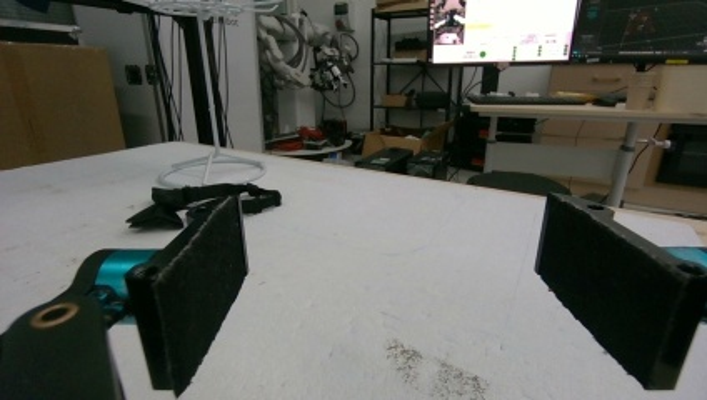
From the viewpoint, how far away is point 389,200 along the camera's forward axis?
1.278 feet

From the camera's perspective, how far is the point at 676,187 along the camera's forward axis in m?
1.950

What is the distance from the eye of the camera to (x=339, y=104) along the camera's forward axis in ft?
11.472

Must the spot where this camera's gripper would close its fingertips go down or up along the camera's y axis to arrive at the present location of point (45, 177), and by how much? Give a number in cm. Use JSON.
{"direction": "up", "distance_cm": 3.6}

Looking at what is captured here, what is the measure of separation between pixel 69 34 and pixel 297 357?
2.681m

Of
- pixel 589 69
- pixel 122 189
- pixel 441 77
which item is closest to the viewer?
pixel 122 189

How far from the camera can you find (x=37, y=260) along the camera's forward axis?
272 millimetres

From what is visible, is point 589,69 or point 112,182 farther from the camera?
point 589,69

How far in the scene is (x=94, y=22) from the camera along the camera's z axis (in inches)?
81.33

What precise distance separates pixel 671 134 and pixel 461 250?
238.3 cm

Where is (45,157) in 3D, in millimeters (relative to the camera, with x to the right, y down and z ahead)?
(-1279, -175, 1498)

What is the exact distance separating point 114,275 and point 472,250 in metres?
0.256

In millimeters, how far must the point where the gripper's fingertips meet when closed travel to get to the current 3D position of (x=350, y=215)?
242

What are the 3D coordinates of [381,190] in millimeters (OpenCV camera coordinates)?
(33, -10, 421)

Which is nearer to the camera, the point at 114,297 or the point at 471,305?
the point at 114,297

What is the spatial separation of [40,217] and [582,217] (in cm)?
44.8

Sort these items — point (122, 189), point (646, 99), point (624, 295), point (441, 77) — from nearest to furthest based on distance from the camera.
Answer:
point (624, 295) → point (122, 189) → point (646, 99) → point (441, 77)

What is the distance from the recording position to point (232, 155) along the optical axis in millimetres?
581

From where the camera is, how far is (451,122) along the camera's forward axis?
2.761 metres

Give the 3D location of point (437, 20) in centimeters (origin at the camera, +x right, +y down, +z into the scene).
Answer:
(37.5, -79.2, 159.7)

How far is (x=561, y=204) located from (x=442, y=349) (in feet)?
0.430

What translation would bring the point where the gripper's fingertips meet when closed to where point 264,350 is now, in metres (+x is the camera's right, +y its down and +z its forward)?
(-0.054, 0.071, 0.073)

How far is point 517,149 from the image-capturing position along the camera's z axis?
1.744m

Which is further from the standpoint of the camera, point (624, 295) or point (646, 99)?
point (646, 99)

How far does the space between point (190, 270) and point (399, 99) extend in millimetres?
3031

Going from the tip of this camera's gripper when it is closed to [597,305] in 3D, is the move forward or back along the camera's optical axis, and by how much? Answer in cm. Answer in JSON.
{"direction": "back", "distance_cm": 4.5}

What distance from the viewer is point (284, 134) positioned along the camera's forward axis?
10.668 ft
